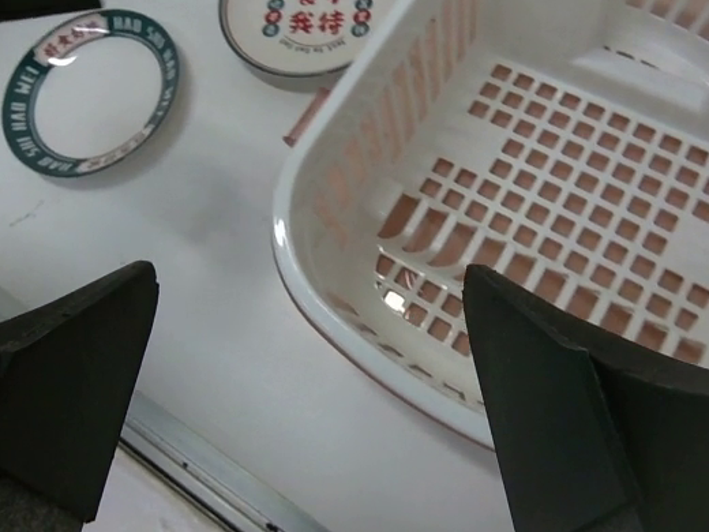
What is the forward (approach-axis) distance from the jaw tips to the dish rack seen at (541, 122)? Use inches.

10.9 in.

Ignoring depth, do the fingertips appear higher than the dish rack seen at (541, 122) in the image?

No.

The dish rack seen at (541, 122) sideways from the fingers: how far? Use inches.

Right by 7.5 in.

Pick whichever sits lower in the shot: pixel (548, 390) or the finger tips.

Pixel (548, 390).

